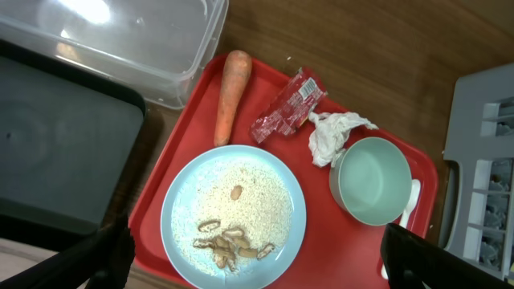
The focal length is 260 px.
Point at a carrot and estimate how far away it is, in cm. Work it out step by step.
Location: (238, 63)
Edges: (218, 146), (242, 51)
Apparent size = sqrt((242 - 218)^2 + (146 - 51)^2) = 98 px
Physical size ≈ 12.4 cm
Depth = focal length * physical size / apparent size = 260 * 12.4 / 98 = 32.9 cm
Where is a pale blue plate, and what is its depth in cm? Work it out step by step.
Location: (265, 270)
Edges: (161, 217), (305, 217)
Apparent size = 305 - 161 = 144 px
Physical size ≈ 18.6 cm
Depth = focal length * physical size / apparent size = 260 * 18.6 / 144 = 33.6 cm
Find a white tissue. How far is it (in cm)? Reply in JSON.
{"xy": [334, 124], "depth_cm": 36.5}
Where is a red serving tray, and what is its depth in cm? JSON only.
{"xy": [338, 261], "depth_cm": 37.6}
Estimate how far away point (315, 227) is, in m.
0.373
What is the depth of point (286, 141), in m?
0.376
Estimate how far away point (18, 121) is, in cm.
29.5
